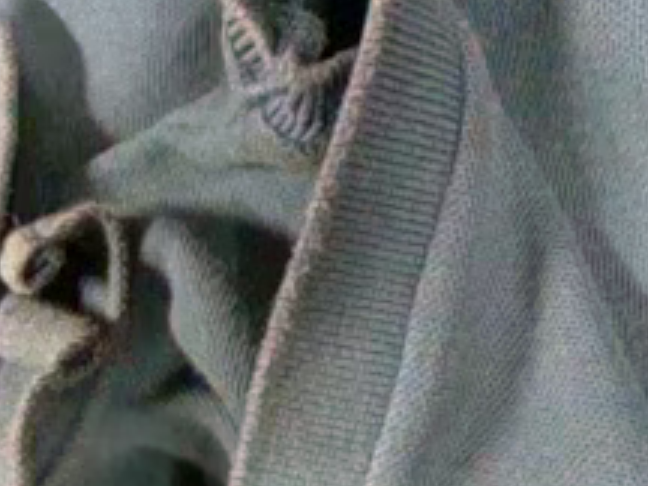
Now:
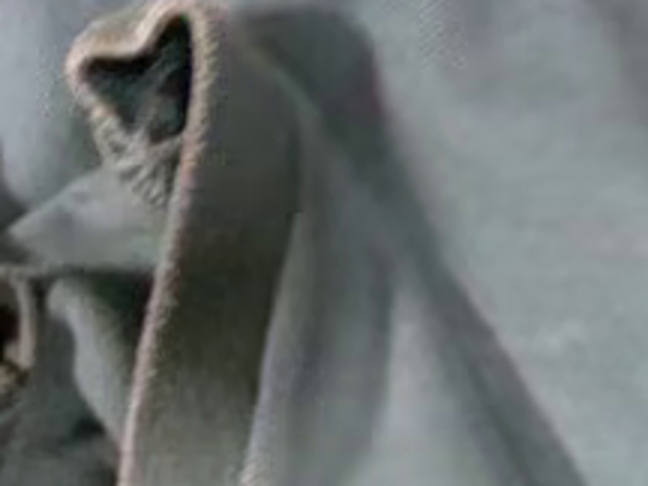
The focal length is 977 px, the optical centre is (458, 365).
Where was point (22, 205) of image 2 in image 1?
[110, 135]
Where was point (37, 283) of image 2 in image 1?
[129, 223]
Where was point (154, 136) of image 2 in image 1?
[302, 58]
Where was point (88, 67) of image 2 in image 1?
out of view
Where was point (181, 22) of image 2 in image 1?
out of view
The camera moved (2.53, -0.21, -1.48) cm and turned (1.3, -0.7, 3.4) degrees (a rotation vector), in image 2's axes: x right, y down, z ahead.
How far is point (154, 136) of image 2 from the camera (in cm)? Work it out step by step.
Match in image 1: (302, 58)
Lens distortion: small
Corrected for the turn = (302, 58) rotated by (-1.3, 0.7, -3.4) degrees = (298, 92)
Disparity in x = 298 - 154 = 144 px
Pixels from centre = 298 - 458 = -160 px
Depth = (focal length * move right - pixels from centre * move ahead) / disparity = (977 * 2.53 - (-160) * (-1.48)) / 144 = (2471.81 - 236.8) / 144 = 2235.01 / 144 = 15.5 cm
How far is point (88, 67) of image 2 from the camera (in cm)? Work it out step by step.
Match in image 1: out of view, so can't triangulate
Depth by eye: about 14.4 cm
